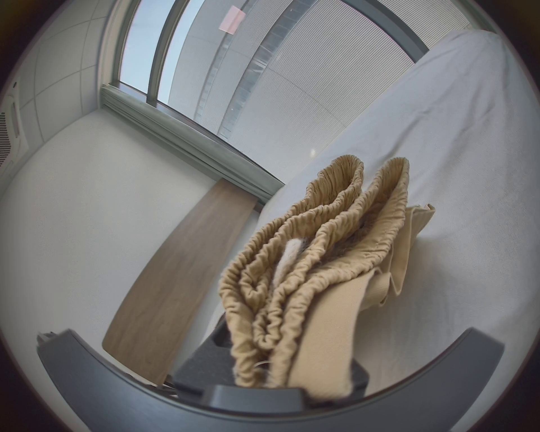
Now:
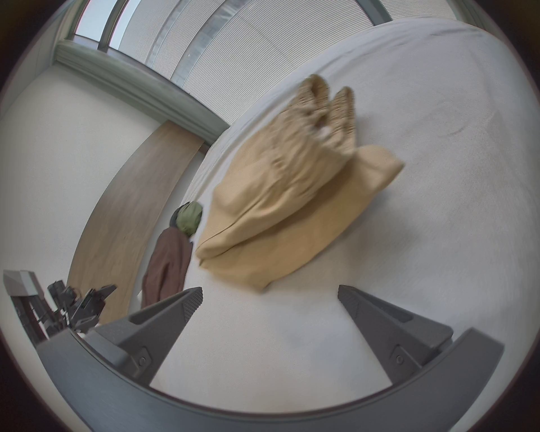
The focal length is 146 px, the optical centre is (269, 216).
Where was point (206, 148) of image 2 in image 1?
[260, 207]
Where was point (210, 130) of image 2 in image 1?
[264, 189]
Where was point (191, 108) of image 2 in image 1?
[244, 168]
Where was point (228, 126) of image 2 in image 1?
[282, 185]
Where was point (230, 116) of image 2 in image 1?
[284, 174]
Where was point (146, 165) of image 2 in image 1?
[201, 225]
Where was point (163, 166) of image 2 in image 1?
[219, 226]
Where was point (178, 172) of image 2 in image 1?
[234, 233]
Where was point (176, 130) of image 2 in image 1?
[230, 188]
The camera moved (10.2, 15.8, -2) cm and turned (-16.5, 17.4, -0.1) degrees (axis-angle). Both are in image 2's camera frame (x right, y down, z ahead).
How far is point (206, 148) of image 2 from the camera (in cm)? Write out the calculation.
In image 1: (260, 207)
Lens distortion: too large to triangulate
Estimated depth: about 117.6 cm
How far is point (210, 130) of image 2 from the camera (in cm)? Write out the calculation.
In image 1: (264, 189)
Lens distortion: too large to triangulate
Estimated depth: about 105.6 cm
